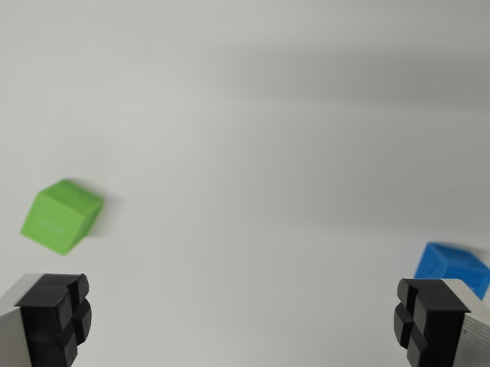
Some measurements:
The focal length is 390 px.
Find the true width of the green cube at (61, 215). Answer in centimeters. Roughly is fine.
Answer: 7 centimetres.
From the green cube at (61, 215), how far is the blue cube at (453, 269)? Answer in centimeters. Roughly is fine.
Answer: 42 centimetres.
What's the distance from my viewpoint to the green cube at (61, 215)? Answer in centimeters. Roughly is fine.
Answer: 41 centimetres.
